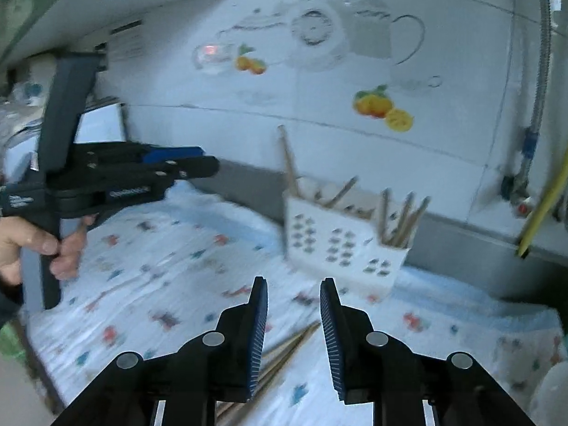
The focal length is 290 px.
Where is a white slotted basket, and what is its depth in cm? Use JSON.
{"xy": [328, 243], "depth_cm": 41.9}
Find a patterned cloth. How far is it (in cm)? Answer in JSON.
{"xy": [161, 270], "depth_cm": 46.0}
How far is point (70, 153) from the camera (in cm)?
13.9
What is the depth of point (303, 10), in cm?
36.8
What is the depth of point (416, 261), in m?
0.473
